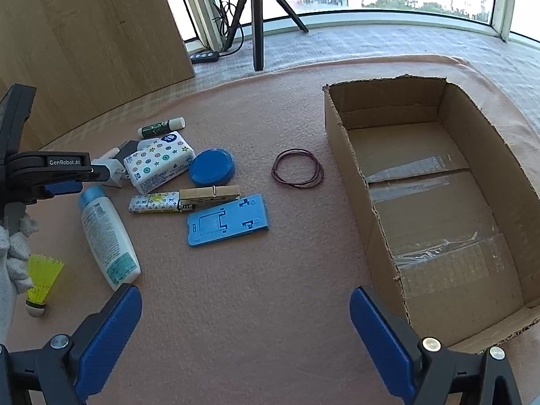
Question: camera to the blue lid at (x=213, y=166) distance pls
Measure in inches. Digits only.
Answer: 11.0

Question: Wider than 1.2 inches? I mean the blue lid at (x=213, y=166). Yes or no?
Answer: yes

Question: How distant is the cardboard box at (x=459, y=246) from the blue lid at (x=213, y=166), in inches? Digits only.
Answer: 10.2

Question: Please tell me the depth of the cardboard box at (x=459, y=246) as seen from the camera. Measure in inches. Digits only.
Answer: 7.1

